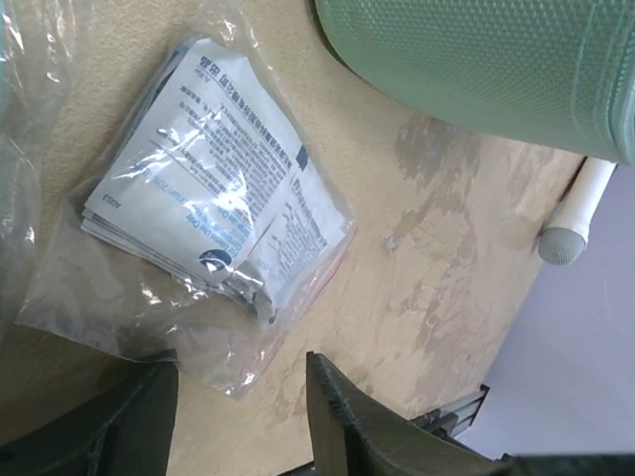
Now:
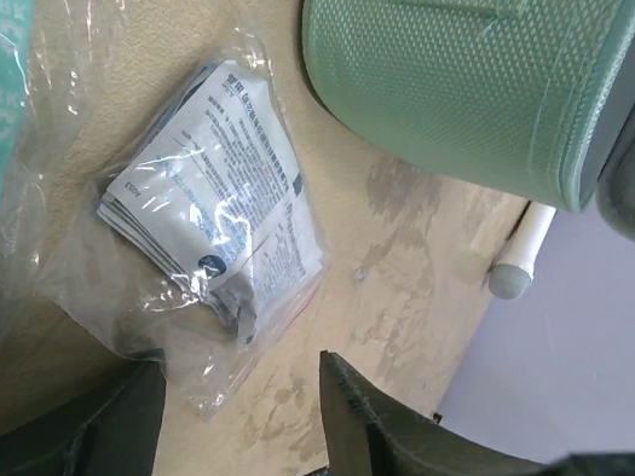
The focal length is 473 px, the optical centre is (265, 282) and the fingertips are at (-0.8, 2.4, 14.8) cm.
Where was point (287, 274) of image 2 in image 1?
[306, 249]
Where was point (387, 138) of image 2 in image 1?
[415, 95]
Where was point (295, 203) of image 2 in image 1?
[303, 178]
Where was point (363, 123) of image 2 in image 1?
[387, 79]
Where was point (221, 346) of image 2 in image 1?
[241, 331]
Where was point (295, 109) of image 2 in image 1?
[311, 67]
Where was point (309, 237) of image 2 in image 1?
[324, 208]
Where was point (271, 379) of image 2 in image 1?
[301, 354]
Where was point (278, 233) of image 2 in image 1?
[286, 213]
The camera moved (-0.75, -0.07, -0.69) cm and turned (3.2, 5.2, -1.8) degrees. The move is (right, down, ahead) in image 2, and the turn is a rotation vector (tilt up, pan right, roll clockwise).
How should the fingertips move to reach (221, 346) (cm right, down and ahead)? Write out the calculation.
Match in image 1: (241, 331)
Lens distortion: small
Without the rotation = (241, 331) rotated by (-3.2, -5.2, 1.8) degrees = (195, 357)
Parallax in x = 195 - 221 = -26 px
Pixels from centre = 195 - 265 = -70 px
Depth = (focal length · move right - pixels from centre · move ahead) / parallax = (473 · (-0.75) - (-70) · (-0.69)) / (-26) = (-354.75 - 48.3) / (-26) = -403.05 / (-26) = 15.5 cm
Right of the camera = (x - centre x) · depth / focal length = (221 - 265) · 15.5 / 473 = -1.4 cm
Down from the camera = (y - centre y) · depth / focal length = (346 - 282) · 15.5 / 473 = 2.1 cm
From the fingertips = (right, down, depth) - fingertips = (-1.4, 2.1, 15.5) - (-0.8, 2.4, 14.8) = (-0.6, -0.3, 0.7) cm
If I closed now, would that point be between the fingertips? maybe
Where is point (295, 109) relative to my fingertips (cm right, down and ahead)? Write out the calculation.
Match in image 1: (311, 67)
Lens distortion: small
Without the rotation = (311, 67) rotated by (-3.2, -5.2, 1.8) degrees = (273, 100)
Parallax in x = 273 - 295 = -22 px
Pixels from centre = 273 - 265 = 8 px
Depth = (focal length · move right - pixels from centre · move ahead) / parallax = (473 · (-0.75) - 8 · (-0.69)) / (-22) = (-354.75 - (-5.52)) / (-22) = -349.23 / (-22) = 15.9 cm
Right of the camera = (x - centre x) · depth / focal length = (295 - 265) · 15.9 / 473 = 1.0 cm
Down from the camera = (y - centre y) · depth / focal length = (109 - 282) · 15.9 / 473 = -5.8 cm
From the fingertips = (right, down, depth) - fingertips = (1.0, -5.8, 15.9) - (-0.8, 2.4, 14.8) = (1.8, -8.2, 1.1) cm
If I closed now, would that point be between the fingertips? no
